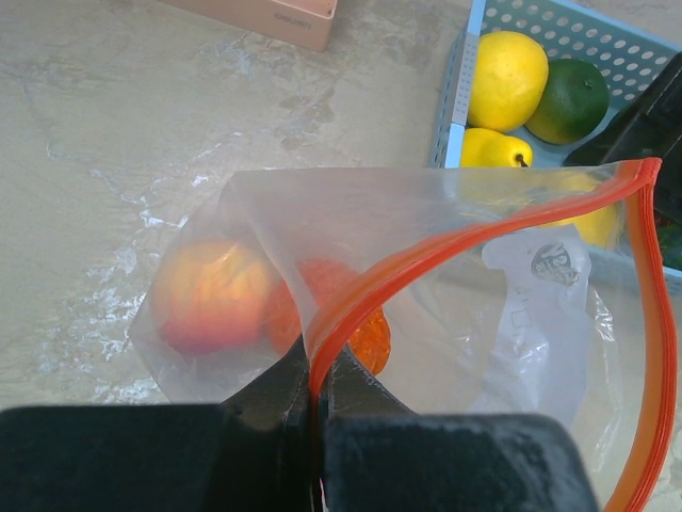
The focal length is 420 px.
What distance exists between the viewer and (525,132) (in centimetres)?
40.4

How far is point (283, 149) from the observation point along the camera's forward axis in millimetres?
352

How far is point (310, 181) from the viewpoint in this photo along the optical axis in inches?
13.79

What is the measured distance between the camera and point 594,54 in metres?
0.38

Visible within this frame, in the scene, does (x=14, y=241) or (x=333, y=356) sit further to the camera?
(x=14, y=241)

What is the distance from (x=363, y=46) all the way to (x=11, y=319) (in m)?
0.36

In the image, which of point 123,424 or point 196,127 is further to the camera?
point 196,127

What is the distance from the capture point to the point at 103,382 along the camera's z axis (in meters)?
0.29

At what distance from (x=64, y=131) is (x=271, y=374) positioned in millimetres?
325

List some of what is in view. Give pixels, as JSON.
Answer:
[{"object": "orange fruit", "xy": [371, 339]}, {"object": "peach-coloured fruit", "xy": [211, 293]}]

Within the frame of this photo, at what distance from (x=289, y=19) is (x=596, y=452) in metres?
0.45

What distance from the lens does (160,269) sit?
311mm

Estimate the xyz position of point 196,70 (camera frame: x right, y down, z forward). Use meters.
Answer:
(-0.127, -0.160, 0.348)

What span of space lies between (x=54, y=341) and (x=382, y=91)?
33.4 cm

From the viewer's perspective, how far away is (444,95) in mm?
397

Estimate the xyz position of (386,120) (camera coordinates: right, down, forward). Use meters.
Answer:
(0.036, -0.128, 0.378)

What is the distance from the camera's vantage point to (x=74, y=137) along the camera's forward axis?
12.49 inches
